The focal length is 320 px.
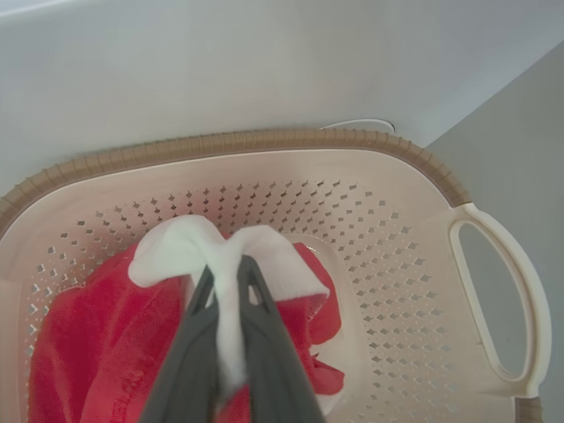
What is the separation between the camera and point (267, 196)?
0.916ft

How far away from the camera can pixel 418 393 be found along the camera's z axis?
0.813 feet

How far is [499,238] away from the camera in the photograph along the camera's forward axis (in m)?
0.212

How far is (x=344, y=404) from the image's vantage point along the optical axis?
283 millimetres

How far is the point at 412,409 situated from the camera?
0.244 meters

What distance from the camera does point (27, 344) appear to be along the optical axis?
0.167 m

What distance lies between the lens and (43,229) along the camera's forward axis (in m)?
0.185

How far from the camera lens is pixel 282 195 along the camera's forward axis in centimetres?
28.5

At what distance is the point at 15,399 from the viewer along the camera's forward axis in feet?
0.481
